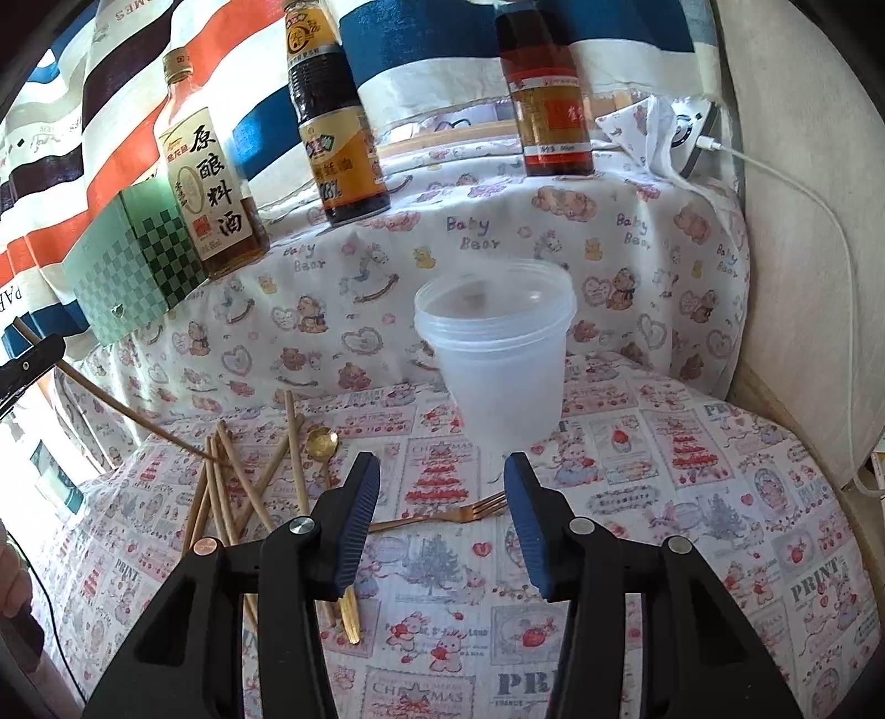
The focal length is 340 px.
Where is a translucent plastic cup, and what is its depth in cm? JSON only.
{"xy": [496, 323], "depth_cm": 16.1}
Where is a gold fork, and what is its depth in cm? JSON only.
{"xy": [490, 505], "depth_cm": 18.9}
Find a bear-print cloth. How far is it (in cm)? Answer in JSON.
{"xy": [643, 455], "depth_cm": 19.1}
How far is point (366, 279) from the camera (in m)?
0.252
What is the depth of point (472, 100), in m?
0.198
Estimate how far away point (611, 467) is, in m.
0.192
